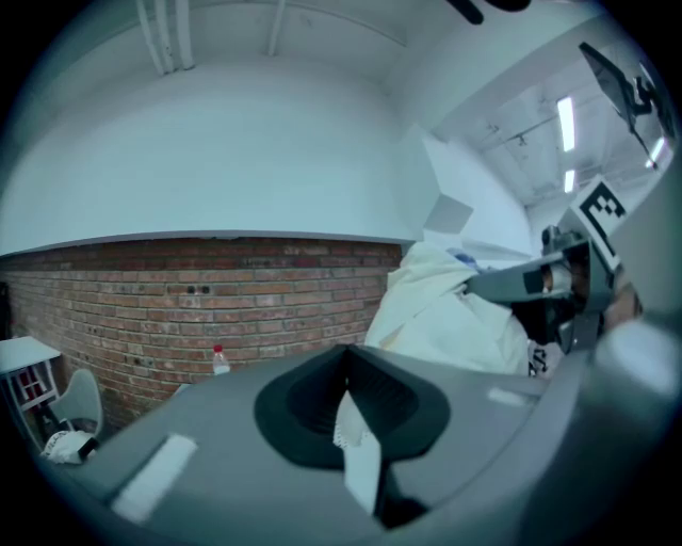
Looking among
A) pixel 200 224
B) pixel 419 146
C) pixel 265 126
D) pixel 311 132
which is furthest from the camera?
pixel 419 146

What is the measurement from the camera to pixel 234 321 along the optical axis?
0.61 metres

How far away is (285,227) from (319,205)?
0.598 feet

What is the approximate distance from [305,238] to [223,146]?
1.948 feet

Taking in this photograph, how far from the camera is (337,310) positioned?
795mm

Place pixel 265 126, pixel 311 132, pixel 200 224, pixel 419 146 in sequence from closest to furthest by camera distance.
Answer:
pixel 200 224, pixel 265 126, pixel 311 132, pixel 419 146

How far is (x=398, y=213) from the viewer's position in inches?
33.46

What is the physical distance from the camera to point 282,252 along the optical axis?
0.72m

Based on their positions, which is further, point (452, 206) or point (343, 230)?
point (452, 206)

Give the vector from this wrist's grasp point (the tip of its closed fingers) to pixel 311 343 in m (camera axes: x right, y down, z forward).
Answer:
(-0.157, 0.317, 0.615)

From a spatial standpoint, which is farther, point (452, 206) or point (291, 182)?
point (452, 206)

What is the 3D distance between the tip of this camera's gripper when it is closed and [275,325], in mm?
677

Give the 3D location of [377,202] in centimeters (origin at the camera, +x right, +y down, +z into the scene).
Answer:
(18.5, -34.5, 80.3)

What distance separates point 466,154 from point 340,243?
2.25 m

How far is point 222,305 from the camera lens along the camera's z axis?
594 millimetres

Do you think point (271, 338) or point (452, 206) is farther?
point (452, 206)

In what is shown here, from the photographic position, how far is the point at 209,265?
1.932 feet

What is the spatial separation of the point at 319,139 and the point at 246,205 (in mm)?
525

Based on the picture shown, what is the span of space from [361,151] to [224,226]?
2.661ft

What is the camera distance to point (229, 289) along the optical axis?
2.016 ft

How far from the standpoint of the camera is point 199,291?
1.836 ft

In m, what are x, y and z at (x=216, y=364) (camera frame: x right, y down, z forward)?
(-0.473, 0.365, 0.459)

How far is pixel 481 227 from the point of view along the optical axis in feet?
4.12

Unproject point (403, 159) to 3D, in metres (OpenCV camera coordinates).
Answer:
(0.396, -0.706, 0.898)

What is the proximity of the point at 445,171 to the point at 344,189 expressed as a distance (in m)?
0.63

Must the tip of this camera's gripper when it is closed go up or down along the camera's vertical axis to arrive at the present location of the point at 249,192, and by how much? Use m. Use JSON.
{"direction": "up", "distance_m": 0.356}

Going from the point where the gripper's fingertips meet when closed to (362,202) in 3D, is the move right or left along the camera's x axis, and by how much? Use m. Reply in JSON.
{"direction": "right", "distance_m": 0.093}
